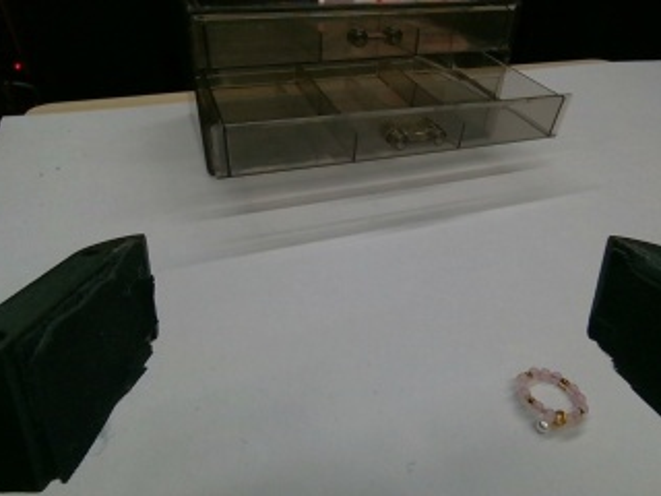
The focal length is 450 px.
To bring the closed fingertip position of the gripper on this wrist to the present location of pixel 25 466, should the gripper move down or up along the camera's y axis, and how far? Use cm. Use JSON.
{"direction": "down", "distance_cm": 2.2}

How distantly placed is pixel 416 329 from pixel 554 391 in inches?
2.37

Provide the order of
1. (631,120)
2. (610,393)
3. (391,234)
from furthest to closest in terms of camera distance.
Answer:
(631,120)
(391,234)
(610,393)

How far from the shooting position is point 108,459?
6.04 inches

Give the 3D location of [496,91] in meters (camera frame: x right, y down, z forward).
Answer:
(0.126, -0.118, 0.333)

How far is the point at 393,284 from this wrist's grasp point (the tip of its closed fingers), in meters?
0.116

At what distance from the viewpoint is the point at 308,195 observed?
0.296 meters

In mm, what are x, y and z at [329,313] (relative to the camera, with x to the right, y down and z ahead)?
(0, 30, 209)

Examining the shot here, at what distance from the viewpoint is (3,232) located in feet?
0.849

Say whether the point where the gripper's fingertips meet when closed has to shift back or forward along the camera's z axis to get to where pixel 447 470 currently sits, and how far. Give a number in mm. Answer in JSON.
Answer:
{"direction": "forward", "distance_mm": 37}

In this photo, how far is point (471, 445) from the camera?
0.157 meters

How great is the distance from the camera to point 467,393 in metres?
0.174

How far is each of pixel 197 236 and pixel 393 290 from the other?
0.116m

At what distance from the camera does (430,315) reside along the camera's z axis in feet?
0.682

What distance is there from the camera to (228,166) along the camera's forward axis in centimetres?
24.1

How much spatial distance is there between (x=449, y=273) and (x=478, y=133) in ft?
0.332

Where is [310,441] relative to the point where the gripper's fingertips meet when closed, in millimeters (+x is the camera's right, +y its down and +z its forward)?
(-20, 62, 46)

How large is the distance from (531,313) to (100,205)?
25.8 centimetres

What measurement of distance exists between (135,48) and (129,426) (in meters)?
1.671

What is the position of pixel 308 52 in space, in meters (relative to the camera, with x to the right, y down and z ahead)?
(-0.014, -0.127, 0.289)

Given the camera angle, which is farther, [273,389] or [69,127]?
[69,127]

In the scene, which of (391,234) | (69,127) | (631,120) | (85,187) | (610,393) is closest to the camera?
(610,393)

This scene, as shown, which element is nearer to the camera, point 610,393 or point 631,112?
point 610,393

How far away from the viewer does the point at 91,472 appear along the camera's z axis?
0.150m

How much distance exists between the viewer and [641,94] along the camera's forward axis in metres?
0.478

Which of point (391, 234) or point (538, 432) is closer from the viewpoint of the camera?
point (538, 432)

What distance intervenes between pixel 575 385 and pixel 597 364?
0.020 m
